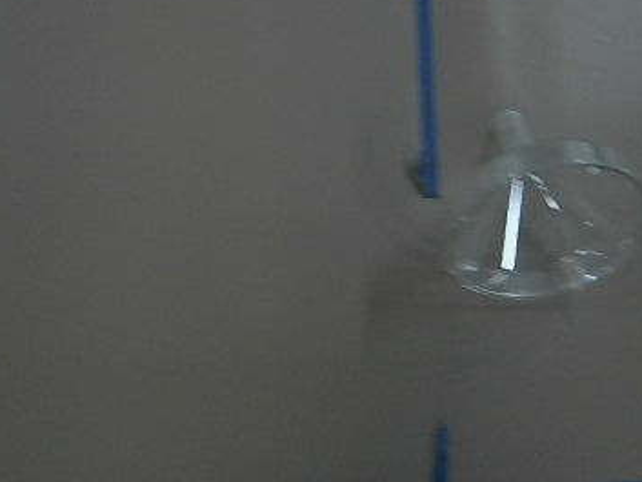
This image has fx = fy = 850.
(1) Checking: how far is pixel (148,4) from my camera right now? In centimeters, please.
Solution: 55.0 centimeters
(2) Depth estimate for pixel (206,466), please. In centimeters, please.
Solution: 48.3 centimeters
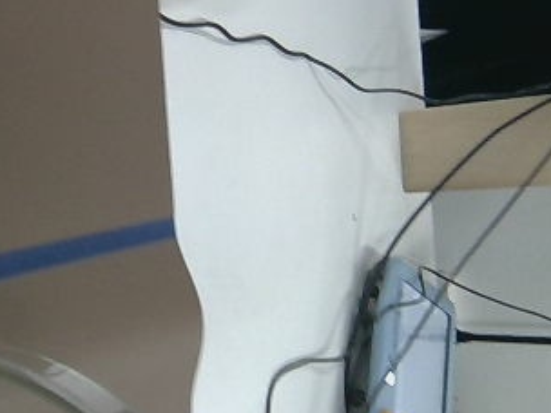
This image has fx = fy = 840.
(3) Checking: how far is pixel (82,296) from my camera right now? In centimeters, please.
Solution: 34.0 centimeters
(4) Depth estimate for pixel (149,28), please. In centimeters, please.
Solution: 38.7 centimeters
